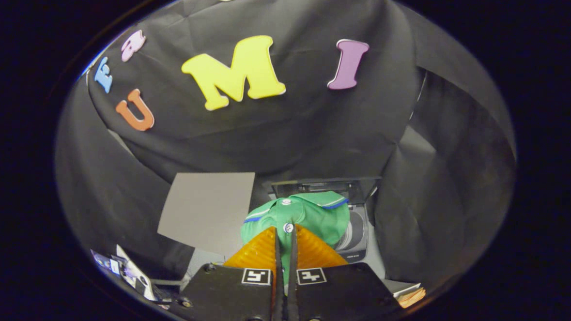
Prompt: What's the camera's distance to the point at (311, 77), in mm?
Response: 517 millimeters from the camera.

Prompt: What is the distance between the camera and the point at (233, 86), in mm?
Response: The camera is 518 millimeters from the point at (233, 86).

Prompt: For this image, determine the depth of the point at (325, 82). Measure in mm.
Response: 540 millimeters from the camera.

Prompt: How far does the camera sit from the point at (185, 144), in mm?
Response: About 821 millimeters from the camera.

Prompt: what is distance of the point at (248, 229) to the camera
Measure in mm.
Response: Around 150 millimeters.

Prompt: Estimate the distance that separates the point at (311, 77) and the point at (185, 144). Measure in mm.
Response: 816 millimeters or so.

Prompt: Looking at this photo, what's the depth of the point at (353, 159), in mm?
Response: It's 987 millimeters away.

